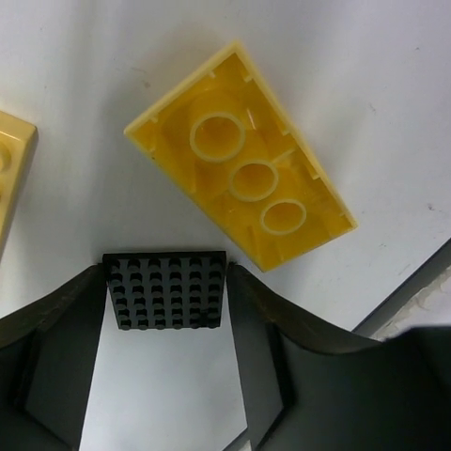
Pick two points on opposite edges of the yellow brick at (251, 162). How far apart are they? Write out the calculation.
Physical span ≈ 3.0 cm
Edges: (194, 201), (297, 132)
Span in pixels = √((297 − 194)² + (201 − 132)²) = 124 px
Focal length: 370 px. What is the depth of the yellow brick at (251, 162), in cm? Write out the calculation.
Distance = focal length × physical span / span in pixels = 370 × 3.0 / 124 = 9.0 cm
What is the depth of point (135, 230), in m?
0.134
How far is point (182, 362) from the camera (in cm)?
19.7
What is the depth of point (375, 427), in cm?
4.4
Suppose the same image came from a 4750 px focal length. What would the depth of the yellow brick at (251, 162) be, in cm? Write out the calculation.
Distance = focal length × physical span / span in pixels = 4750 × 3.0 / 124 = 114.9 cm
